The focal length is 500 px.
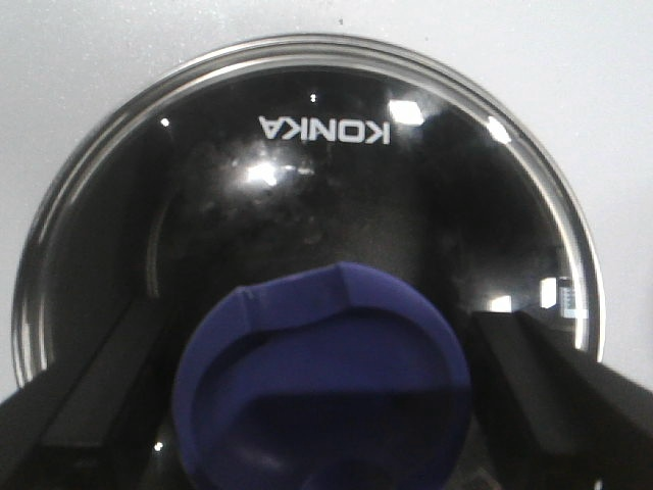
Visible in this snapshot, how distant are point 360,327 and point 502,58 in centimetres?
17.9

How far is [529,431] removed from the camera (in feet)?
0.249

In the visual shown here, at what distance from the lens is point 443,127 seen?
14.4 centimetres

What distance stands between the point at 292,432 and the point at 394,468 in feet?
0.072

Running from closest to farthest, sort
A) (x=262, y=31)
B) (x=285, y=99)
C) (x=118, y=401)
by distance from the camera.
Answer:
(x=118, y=401), (x=285, y=99), (x=262, y=31)

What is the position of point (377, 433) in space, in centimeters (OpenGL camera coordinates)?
(1.0, -4.2, -10.1)

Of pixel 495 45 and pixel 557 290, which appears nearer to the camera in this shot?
pixel 557 290

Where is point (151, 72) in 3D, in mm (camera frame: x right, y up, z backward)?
(-80, 68, -228)

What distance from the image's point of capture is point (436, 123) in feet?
0.471

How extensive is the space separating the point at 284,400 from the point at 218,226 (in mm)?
61

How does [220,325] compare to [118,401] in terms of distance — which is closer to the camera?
[118,401]

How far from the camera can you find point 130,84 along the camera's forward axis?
228 mm

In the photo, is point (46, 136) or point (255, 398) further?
point (46, 136)

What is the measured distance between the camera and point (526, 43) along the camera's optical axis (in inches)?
9.13

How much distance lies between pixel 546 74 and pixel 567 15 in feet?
0.090

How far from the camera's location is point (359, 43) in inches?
5.65

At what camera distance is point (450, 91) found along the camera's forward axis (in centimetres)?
14.3

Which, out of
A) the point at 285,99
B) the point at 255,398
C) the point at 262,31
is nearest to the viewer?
the point at 255,398

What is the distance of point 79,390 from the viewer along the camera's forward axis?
78mm

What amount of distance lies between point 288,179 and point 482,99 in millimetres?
61

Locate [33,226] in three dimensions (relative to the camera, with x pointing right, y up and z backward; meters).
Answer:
(-0.084, -0.001, -0.145)

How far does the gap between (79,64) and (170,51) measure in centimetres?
4.1

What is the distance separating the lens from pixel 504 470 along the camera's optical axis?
0.084 metres
